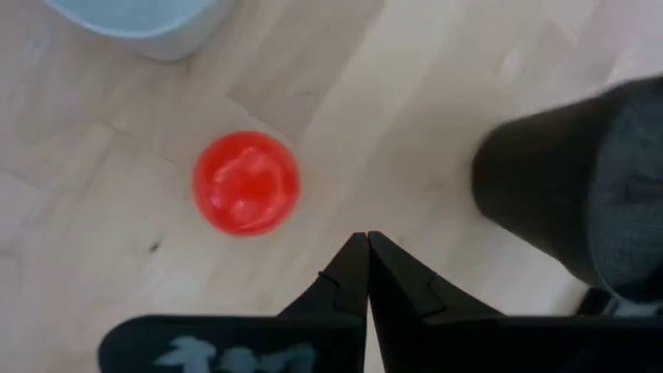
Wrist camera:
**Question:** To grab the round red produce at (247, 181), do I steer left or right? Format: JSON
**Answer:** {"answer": "left"}

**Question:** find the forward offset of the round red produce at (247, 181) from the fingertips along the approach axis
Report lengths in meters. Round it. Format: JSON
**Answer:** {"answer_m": 0.05}

